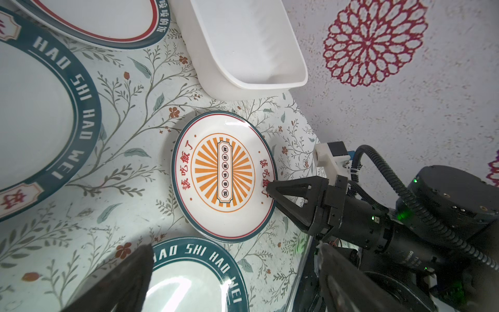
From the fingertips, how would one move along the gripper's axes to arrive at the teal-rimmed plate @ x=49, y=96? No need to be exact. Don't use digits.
eighteen centimetres to the left, six centimetres up and eleven centimetres forward
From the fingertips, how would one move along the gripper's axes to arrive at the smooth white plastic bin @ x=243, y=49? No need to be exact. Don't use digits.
one centimetre to the right, eleven centimetres up and thirty-five centimetres forward
